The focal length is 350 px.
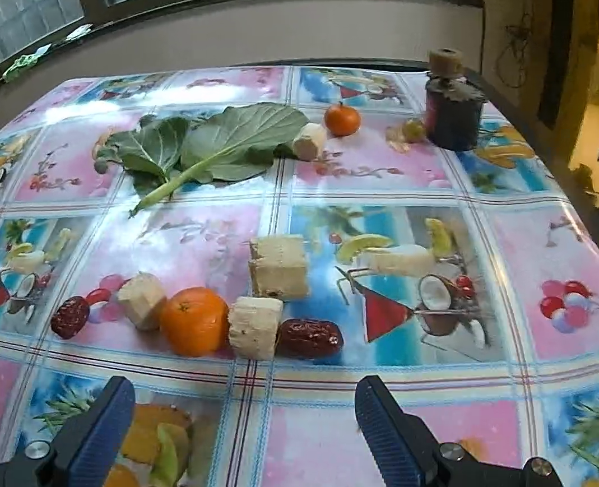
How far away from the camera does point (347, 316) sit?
177 millimetres

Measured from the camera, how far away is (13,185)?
0.28 m

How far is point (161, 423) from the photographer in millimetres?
139

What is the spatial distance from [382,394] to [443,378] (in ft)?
0.23

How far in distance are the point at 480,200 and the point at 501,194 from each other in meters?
0.03

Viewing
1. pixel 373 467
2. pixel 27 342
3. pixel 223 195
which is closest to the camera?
pixel 373 467

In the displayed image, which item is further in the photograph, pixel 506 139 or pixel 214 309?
pixel 506 139

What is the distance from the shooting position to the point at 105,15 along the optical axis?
93.6cm

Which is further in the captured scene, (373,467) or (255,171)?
(255,171)

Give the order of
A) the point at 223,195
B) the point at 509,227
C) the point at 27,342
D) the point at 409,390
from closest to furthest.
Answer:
the point at 409,390 < the point at 27,342 < the point at 509,227 < the point at 223,195

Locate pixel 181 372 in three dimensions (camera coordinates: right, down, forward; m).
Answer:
(-0.059, 0.065, 0.159)

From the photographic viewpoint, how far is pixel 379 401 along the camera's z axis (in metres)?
0.10

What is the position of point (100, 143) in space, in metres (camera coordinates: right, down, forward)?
(-0.201, -0.112, 0.306)

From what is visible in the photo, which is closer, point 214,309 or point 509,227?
point 214,309

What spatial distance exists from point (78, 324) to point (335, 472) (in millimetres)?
165

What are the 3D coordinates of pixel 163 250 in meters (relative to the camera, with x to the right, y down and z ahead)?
(-0.092, 0.003, 0.221)

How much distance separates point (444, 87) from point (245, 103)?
0.20 metres

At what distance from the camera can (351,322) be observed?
0.17 m

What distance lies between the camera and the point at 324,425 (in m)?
0.14

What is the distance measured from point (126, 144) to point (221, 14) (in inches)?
35.10

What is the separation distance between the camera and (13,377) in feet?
0.50

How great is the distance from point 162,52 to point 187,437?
1.20 meters

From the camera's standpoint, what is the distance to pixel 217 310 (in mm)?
156
